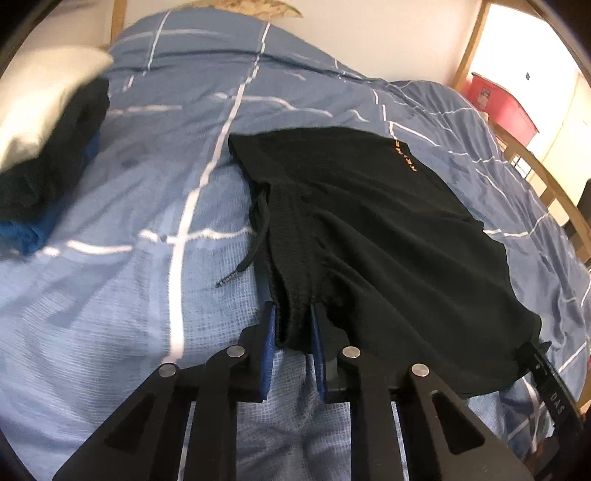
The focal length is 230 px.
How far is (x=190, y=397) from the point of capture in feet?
0.204

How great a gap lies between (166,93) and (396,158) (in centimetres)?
40.9

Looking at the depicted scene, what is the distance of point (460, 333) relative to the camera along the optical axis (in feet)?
0.430

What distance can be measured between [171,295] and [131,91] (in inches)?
18.63

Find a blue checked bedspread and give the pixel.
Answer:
(110, 296)

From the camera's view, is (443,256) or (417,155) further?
(417,155)

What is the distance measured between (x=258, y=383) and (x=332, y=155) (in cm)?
23.8

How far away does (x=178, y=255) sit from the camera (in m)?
0.141

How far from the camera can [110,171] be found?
17.5 cm

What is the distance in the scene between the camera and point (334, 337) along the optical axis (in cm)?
8.9

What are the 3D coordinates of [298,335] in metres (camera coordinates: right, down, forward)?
(0.003, 0.045, 0.117)

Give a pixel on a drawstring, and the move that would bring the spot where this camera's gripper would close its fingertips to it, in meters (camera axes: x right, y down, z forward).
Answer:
[251, 254], offset (-0.026, -0.033, 0.015)

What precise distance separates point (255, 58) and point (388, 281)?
0.728 metres

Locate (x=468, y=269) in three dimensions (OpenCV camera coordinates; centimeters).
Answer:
(15.9, 1.6, 15.9)

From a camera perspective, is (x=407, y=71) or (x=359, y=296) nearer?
(x=359, y=296)

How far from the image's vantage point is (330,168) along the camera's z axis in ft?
0.716

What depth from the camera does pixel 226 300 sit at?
13.3 centimetres

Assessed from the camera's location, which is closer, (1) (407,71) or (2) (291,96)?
(2) (291,96)

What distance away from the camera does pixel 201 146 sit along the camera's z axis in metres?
0.234
